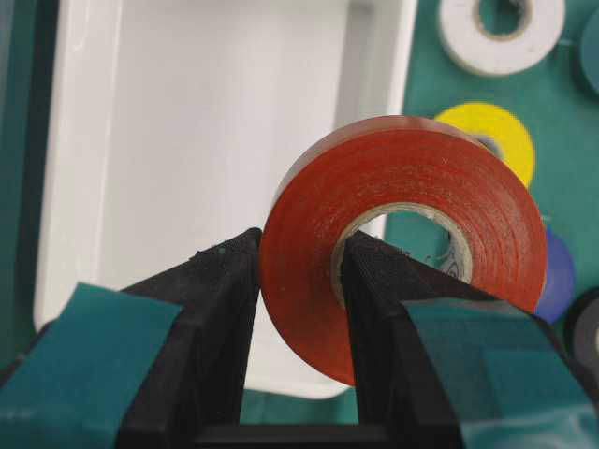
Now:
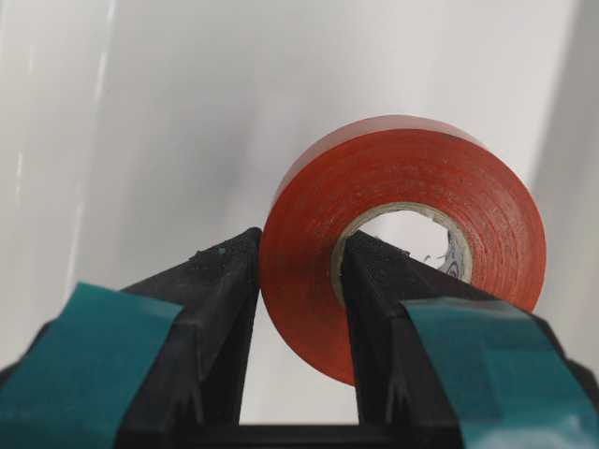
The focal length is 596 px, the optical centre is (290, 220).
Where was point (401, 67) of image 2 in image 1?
[258, 107]
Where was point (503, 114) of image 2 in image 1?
[312, 125]
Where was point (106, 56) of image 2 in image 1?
[110, 116]
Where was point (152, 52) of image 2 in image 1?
[133, 112]
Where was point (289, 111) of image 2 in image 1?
[205, 134]
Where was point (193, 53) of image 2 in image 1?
[154, 110]
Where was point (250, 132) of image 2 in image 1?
[186, 147]
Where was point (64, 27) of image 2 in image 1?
[89, 104]
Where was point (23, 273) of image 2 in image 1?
[77, 227]
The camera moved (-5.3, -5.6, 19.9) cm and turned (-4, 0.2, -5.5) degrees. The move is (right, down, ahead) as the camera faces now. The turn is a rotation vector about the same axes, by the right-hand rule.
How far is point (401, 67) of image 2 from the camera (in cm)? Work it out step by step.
In image 1: (258, 107)
Lens distortion: small
Without the rotation = (258, 107) rotated by (4, -0.2, 5.5) degrees = (269, 61)
Shift in x = 269 - 401 = -132 px
Pixels from centre = 269 - 290 = -21 px
Depth = (focal length * move right - pixels from centre * move ahead) / shift = (596 * (-5.3) - (-21) * 19.9) / (-132) = (-3158.8 - (-417.9)) / (-132) = -2740.9 / (-132) = 20.8 cm
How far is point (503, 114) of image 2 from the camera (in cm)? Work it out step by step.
In image 1: (312, 125)
Lens distortion: small
Without the rotation = (312, 125) rotated by (4, -0.2, 5.5) degrees = (321, 84)
Shift in x = 321 - 503 = -182 px
Pixels from centre = 321 - 290 = 31 px
Depth = (focal length * move right - pixels from centre * move ahead) / shift = (596 * (-5.3) - 31 * 19.9) / (-182) = (-3158.8 - 616.9) / (-182) = -3775.7 / (-182) = 20.7 cm
